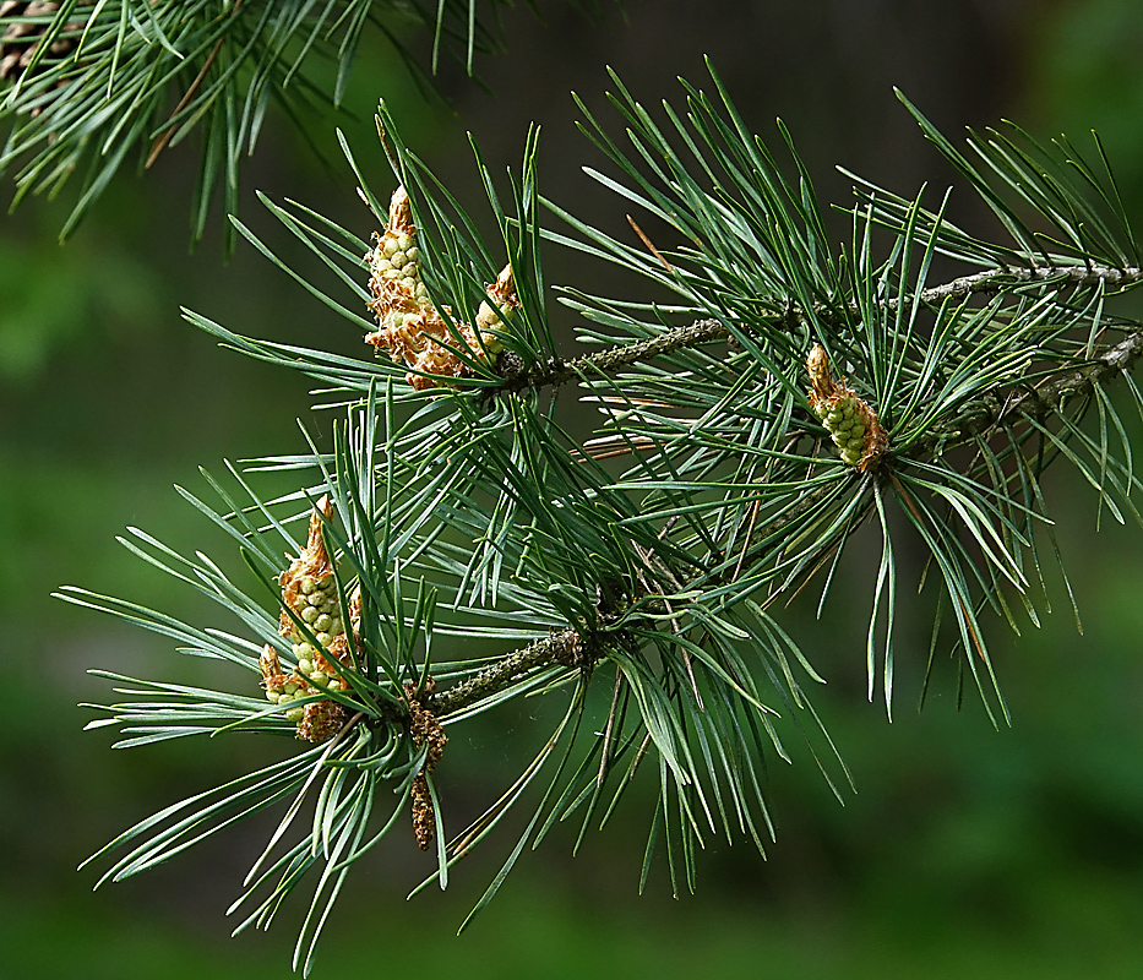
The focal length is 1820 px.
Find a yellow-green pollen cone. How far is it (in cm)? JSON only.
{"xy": [844, 414], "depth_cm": 34.5}
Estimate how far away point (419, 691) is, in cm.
34.2
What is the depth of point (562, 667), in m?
0.35
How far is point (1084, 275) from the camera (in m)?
0.40
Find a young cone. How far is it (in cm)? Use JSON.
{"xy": [320, 629], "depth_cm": 33.5}
